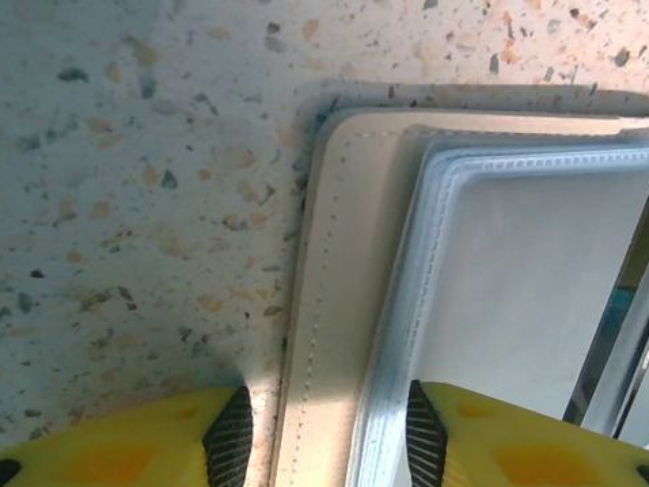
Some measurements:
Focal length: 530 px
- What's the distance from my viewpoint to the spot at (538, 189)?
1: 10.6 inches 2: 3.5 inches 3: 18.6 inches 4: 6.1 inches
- 2: 3.5 inches
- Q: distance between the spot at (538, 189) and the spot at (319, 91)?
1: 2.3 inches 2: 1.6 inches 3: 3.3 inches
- 2: 1.6 inches
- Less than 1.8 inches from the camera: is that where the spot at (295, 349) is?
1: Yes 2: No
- 2: No
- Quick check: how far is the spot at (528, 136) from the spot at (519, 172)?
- 0.3 inches
